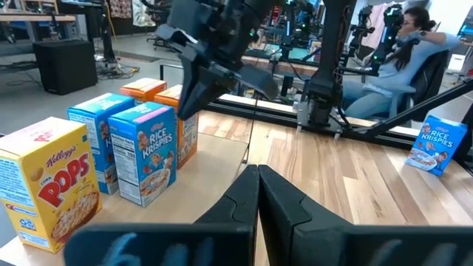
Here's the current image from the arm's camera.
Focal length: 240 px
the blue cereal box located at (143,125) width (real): 8.2 centimeters
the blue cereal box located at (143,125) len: 12.9 centimeters
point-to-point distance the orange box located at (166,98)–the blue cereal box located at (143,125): 8.6 centimeters
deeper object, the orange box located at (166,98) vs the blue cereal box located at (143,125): the orange box
